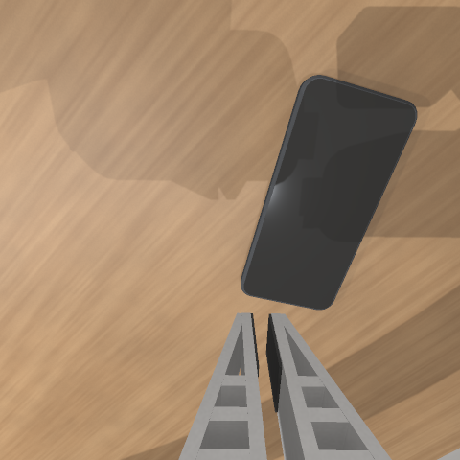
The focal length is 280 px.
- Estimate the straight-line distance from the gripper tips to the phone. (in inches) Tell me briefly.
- Straight-line range from the fingertips to the phone: 4.4 inches.
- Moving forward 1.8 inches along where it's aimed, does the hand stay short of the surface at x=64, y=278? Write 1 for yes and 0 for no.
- 1
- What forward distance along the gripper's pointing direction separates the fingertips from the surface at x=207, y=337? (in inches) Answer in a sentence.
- The axial distance from the jaws to the surface at x=207, y=337 is 4.3 inches.
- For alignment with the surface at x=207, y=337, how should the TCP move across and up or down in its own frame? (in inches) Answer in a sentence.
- For a straight-on approach to the surface at x=207, y=337, shift the end effector 1.1 inches to the left and 3.8 inches down.
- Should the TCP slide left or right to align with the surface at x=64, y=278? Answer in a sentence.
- Relative to the end effector, the surface at x=64, y=278 falls on the left.
